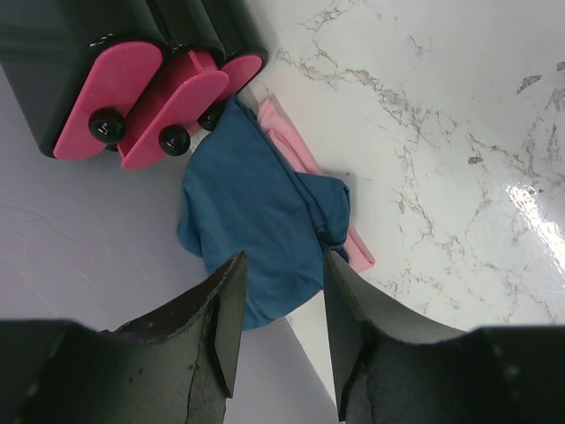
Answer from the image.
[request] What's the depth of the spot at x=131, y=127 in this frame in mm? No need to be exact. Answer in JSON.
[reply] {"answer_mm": 347}
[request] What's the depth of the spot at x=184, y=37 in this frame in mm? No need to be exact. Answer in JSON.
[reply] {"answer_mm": 273}
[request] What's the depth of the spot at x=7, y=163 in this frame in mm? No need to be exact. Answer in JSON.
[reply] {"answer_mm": 373}
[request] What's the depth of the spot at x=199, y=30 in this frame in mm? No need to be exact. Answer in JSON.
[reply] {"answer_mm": 282}
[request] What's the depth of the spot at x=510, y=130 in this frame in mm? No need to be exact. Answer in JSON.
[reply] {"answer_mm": 251}
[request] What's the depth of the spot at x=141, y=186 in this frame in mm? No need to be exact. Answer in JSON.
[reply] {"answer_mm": 469}
